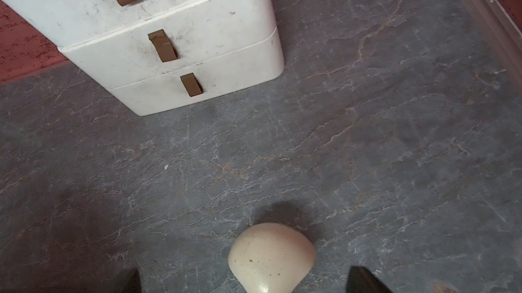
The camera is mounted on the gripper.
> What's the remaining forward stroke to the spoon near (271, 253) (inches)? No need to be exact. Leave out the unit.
4
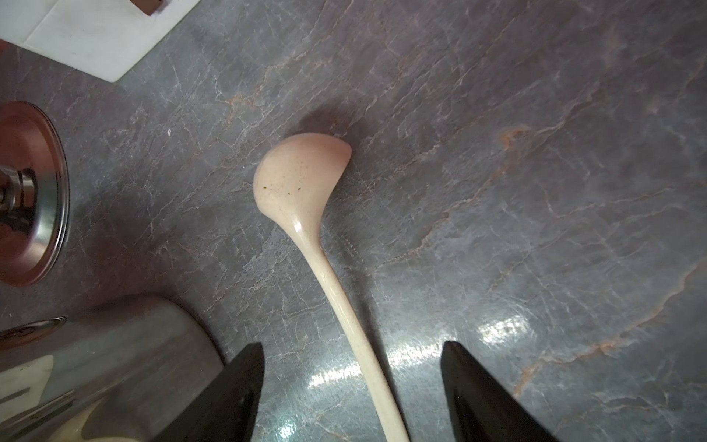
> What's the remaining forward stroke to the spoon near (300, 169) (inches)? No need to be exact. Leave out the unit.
4
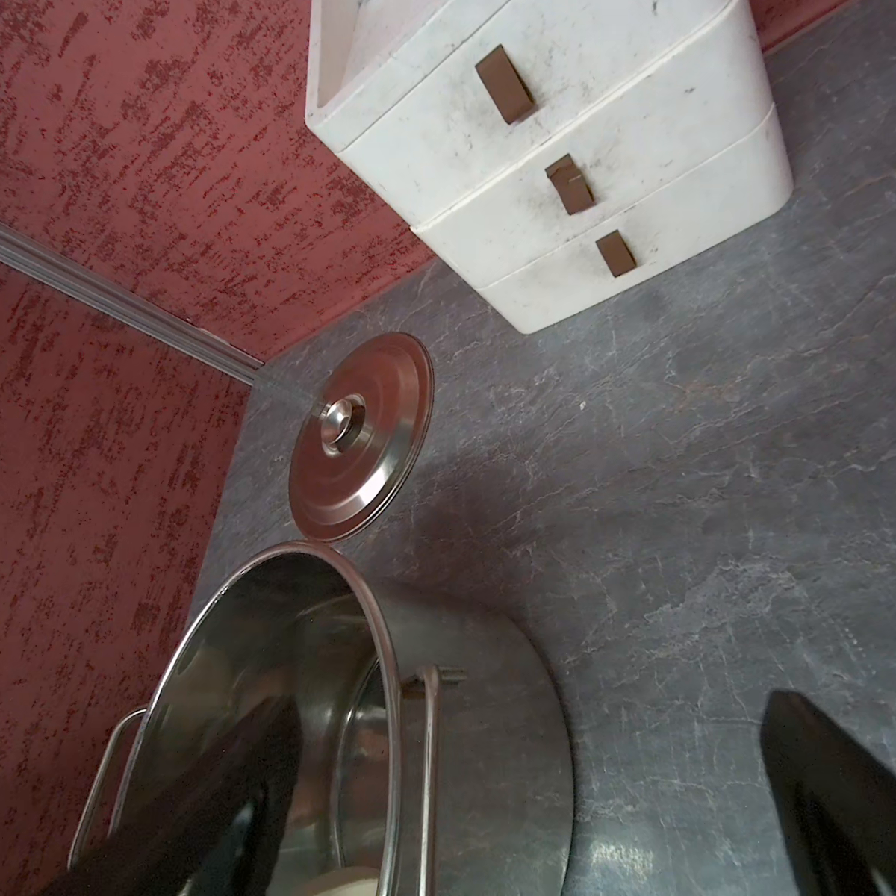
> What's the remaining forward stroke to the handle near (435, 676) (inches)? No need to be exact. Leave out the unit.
4
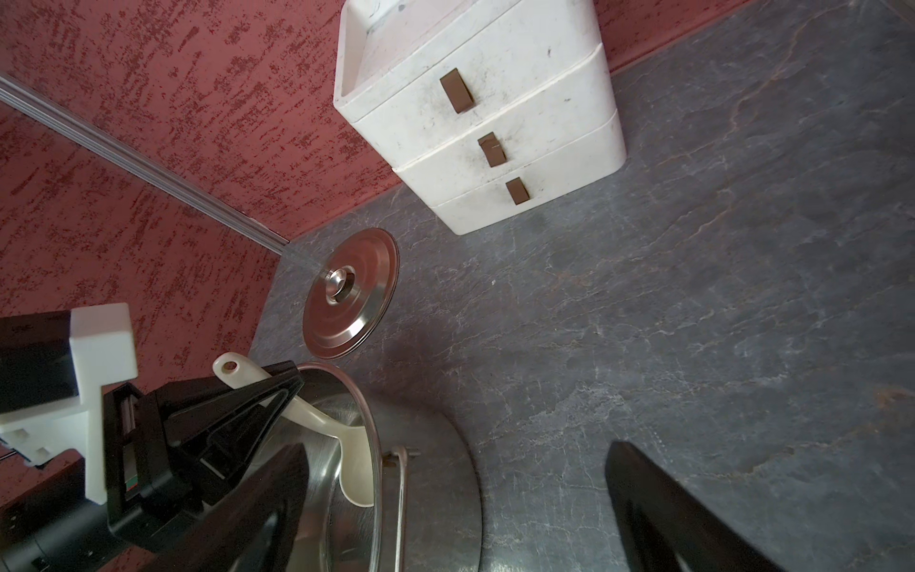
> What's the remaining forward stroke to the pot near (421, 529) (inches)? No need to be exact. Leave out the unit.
3
